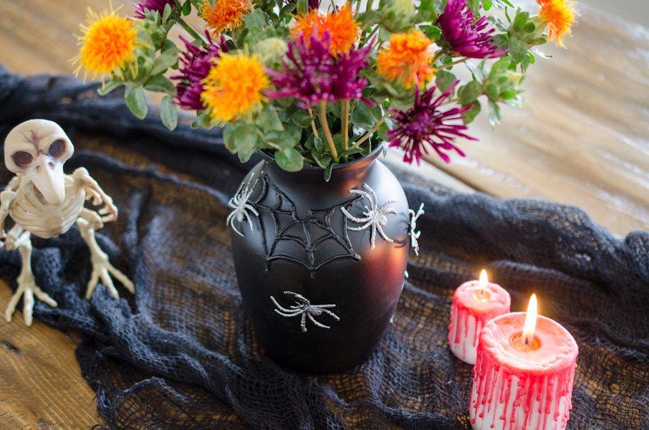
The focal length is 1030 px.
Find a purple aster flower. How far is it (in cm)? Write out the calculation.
Pixel: (320, 73)
Endpoints: (268, 74), (367, 63)
Apparent size = √((367 − 268)² + (74 − 63)²) = 100 px
Real size ≈ 6.9 cm
Depth = focal length × real size ÷ apparent size = 1030 × 6.9 ÷ 100 = 71.1 cm
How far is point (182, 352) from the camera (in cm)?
97.5
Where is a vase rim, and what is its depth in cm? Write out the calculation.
Pixel: (337, 165)
Endpoints: (265, 160), (382, 150)
Apparent size = √((382 − 265)² + (160 − 150)²) = 117 px
Real size ≈ 9.8 cm
Depth = focal length × real size ÷ apparent size = 1030 × 9.8 ÷ 117 = 86.3 cm
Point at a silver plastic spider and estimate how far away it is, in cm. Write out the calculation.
Pixel: (304, 310)
Endpoints: (271, 299), (339, 319)
Apparent size = √((339 − 271)² + (319 − 299)²) = 71 px
Real size ≈ 6.1 cm
Depth = focal length × real size ÷ apparent size = 1030 × 6.1 ÷ 71 = 88.5 cm
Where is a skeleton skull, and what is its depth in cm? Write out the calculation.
Pixel: (39, 156)
Endpoints: (24, 122), (60, 203)
Apparent size = √((60 − 24)² + (203 − 122)²) = 89 px
Real size ≈ 7.8 cm
Depth = focal length × real size ÷ apparent size = 1030 × 7.8 ÷ 89 = 90.3 cm
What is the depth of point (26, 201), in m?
0.95
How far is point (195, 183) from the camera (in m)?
1.21
